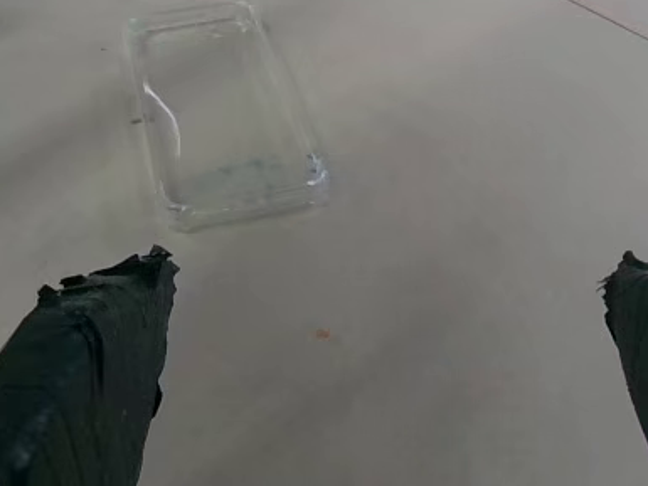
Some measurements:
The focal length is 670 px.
### how far away is the point at (253, 113) from the camera in this shot
Use cm. Digits only.
26.0

### From where this photo was taken, how far away is the point at (647, 268) (cm)? Digits only.
9.3

### Distance of the point at (315, 340) from the lens (cm)? Digits only.
19.6

### Taking depth into account, what's the distance between the point at (647, 268) and the point at (450, 227) (cm)? Digits only.
12.9

### What's the distance to the point at (384, 21) from the camera position (cm)? Digits only.
30.2

### Given the point at (332, 47) and the point at (450, 227), return the one farther from the camera.
point at (332, 47)

### How far from the camera would you say the point at (571, 51) is (cm)? Digits only.
28.8

### Please determine how far apart the point at (315, 340) and the point at (253, 113) are. Use cm. Digits only.
10.5

